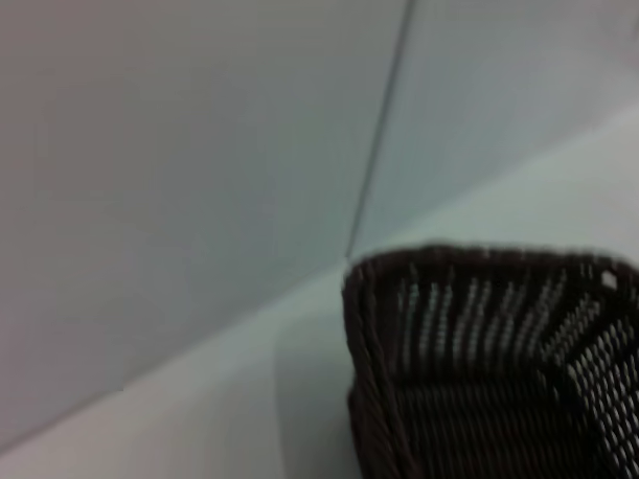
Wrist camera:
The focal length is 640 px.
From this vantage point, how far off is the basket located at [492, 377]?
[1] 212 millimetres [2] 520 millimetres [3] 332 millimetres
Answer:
[2] 520 millimetres
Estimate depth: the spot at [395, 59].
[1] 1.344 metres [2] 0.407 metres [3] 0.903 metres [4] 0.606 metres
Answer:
[2] 0.407 metres
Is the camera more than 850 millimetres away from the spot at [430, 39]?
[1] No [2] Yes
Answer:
[1] No
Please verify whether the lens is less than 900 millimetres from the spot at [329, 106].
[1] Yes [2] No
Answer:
[1] Yes
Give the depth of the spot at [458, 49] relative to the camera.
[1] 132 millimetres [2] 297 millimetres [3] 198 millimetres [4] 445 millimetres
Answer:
[4] 445 millimetres
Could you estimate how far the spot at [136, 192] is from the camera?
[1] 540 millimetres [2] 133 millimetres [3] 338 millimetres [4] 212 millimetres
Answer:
[3] 338 millimetres
